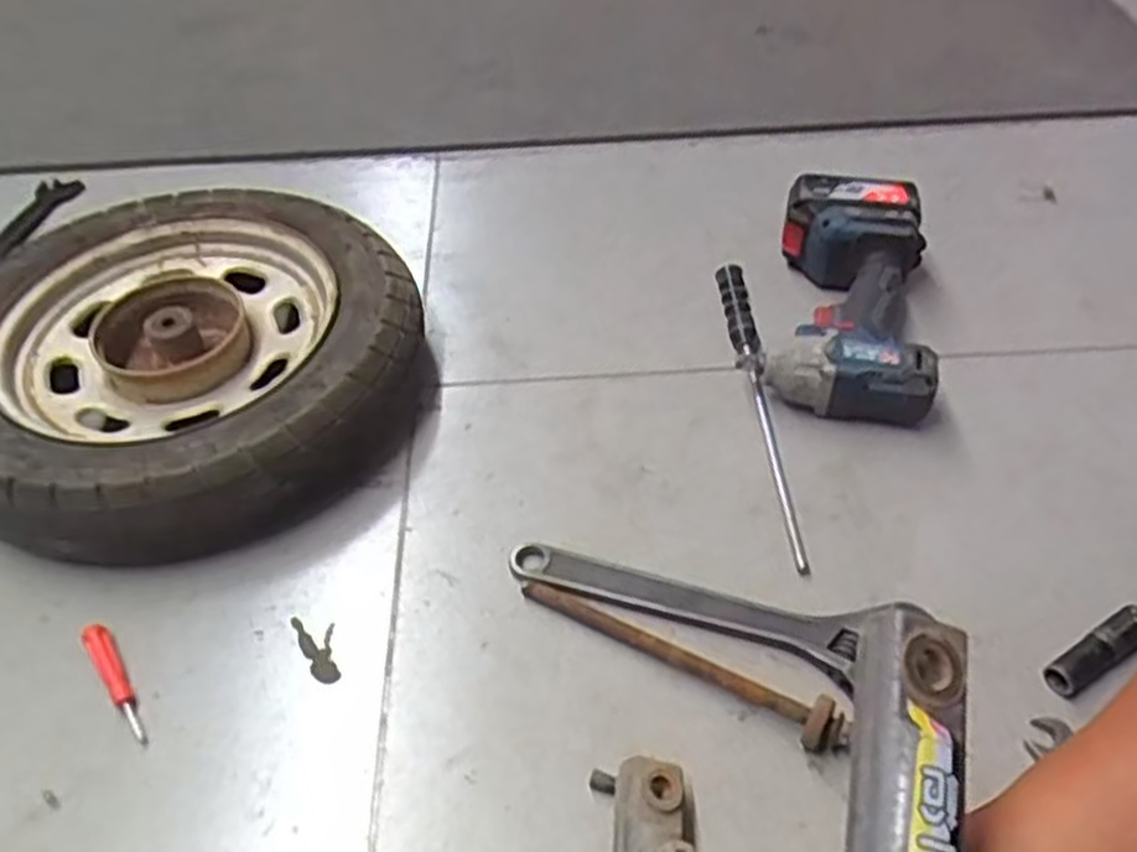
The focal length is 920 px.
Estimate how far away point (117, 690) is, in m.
0.59
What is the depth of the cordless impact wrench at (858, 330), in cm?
77.9
